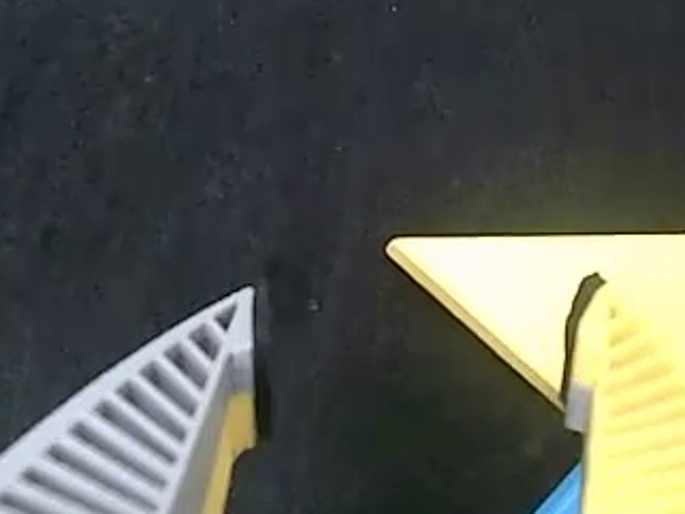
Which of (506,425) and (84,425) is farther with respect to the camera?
(506,425)

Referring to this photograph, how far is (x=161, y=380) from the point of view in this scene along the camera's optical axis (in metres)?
0.114

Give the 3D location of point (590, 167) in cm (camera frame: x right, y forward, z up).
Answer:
(4.7, 18.3, 1.7)

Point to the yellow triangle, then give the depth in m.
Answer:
[662, 288], 0.167 m

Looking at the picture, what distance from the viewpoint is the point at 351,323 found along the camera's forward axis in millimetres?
171

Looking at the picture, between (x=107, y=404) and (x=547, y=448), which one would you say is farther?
(x=547, y=448)

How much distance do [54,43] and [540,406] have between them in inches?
4.27

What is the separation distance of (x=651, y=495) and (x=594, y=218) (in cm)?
8.7

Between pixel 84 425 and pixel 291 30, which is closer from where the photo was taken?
pixel 84 425

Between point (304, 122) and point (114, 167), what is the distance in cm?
3.5

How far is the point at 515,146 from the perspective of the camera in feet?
0.597

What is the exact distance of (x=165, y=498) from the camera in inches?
3.69

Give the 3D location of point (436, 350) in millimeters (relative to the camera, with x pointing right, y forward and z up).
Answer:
(16, 173, -16)

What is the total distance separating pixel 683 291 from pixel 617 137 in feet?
0.110

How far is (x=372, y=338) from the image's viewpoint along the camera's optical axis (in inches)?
6.75

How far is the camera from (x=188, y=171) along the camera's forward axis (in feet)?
0.565

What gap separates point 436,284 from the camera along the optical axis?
0.170 meters

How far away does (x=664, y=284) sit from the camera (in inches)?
6.61
